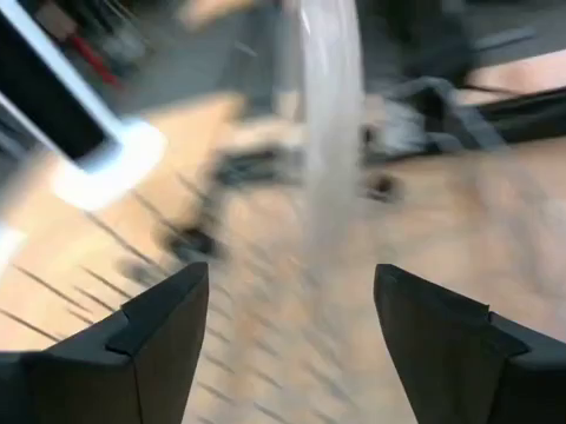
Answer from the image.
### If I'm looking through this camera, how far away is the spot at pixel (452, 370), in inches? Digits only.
2.9

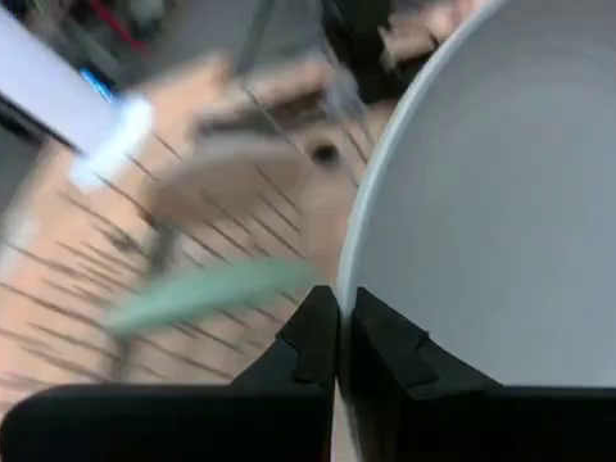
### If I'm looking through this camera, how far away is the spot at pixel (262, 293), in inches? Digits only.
11.7

